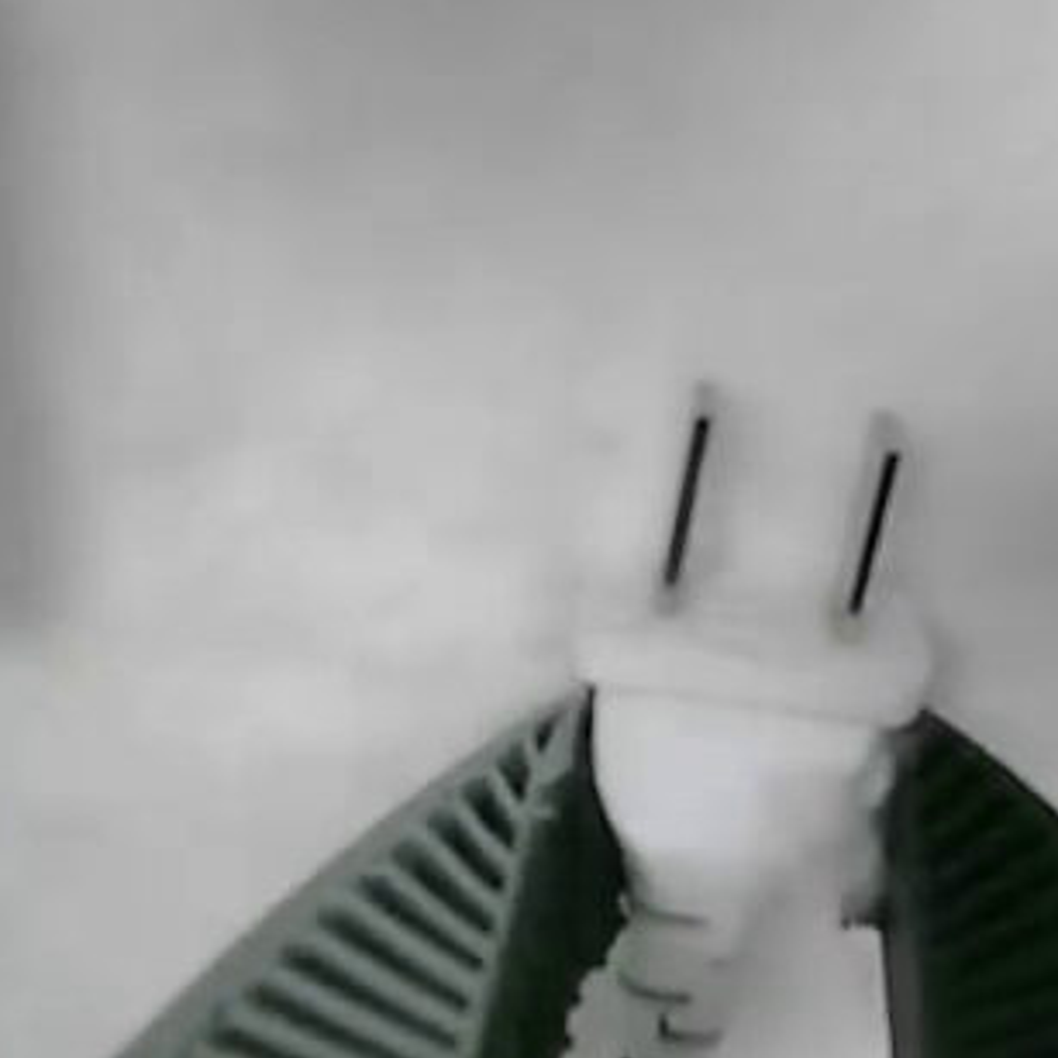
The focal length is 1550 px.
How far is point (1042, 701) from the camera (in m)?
0.128
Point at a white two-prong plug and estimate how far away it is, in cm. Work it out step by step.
Position in the image: (746, 701)
Endpoints: (595, 741), (920, 699)
Span in the image = √((920 − 595)² + (741 − 699)²) = 328 px
Actual span ≈ 2.4 cm
Depth = focal length × actual span / span in the image = 1550 × 2.4 / 328 = 11.3 cm
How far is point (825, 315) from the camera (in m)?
0.109
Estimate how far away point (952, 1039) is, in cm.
9.2
